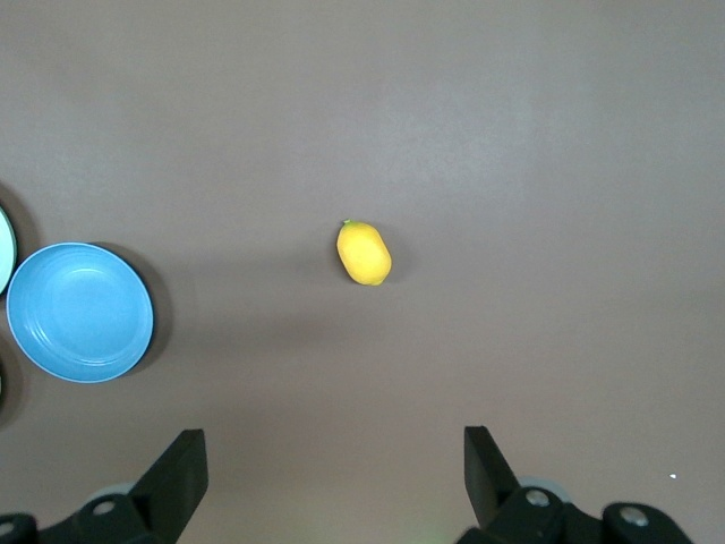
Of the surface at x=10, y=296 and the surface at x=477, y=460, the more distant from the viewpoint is the surface at x=10, y=296.
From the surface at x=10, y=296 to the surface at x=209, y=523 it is 436 millimetres.
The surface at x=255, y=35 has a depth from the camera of 553 millimetres.
